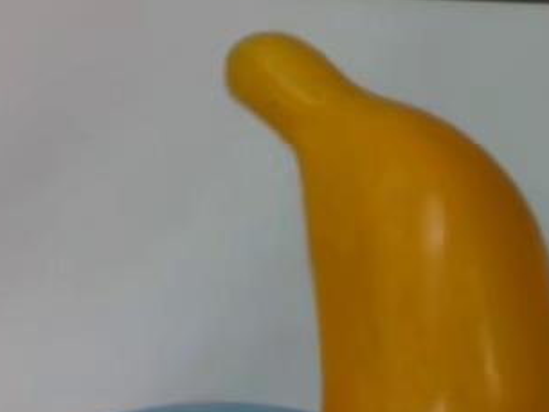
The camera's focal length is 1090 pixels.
Tell me which of the point at column 18, row 141 and the point at column 287, row 238 is more distant from the lens. the point at column 18, row 141
What's the depth to the point at column 13, row 107, in meters? Roughly is fine. 0.57 meters
Is the point at column 197, row 391 farther from the camera than the point at column 24, row 274? Return a boolean. false
What's the camera's distance to the point at column 148, row 362, in meters? Roughly is fine. 0.42 meters
